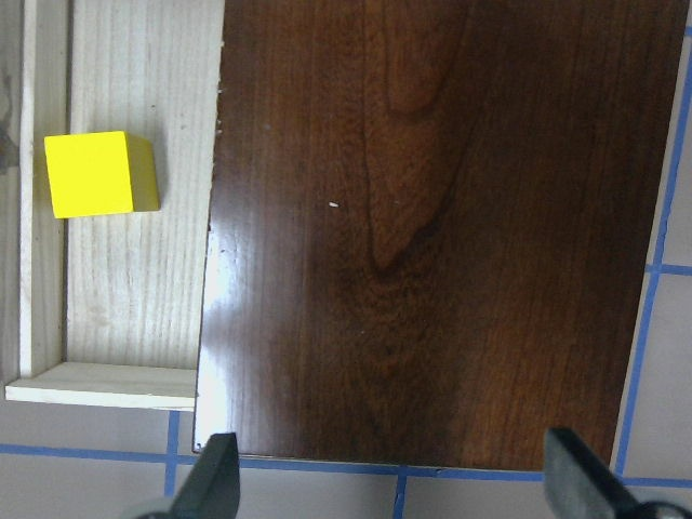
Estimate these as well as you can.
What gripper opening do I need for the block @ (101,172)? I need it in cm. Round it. 6
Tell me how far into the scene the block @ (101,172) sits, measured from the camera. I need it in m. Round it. 0.30
